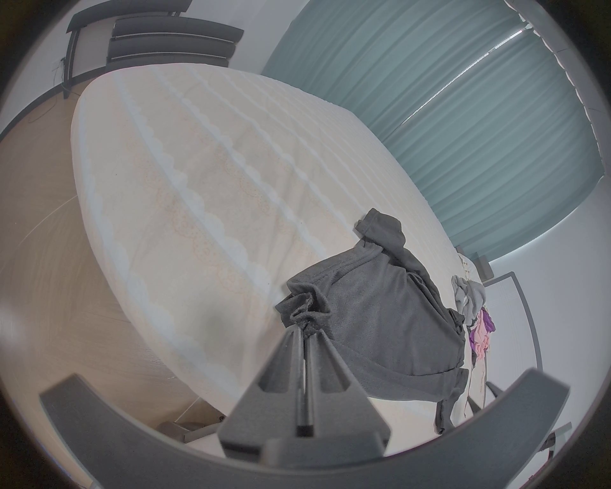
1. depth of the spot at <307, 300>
About 12.3 centimetres.
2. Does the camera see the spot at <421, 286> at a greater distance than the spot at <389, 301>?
Yep.
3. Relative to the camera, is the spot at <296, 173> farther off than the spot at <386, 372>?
Yep.
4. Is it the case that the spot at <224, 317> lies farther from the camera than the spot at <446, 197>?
Nope.
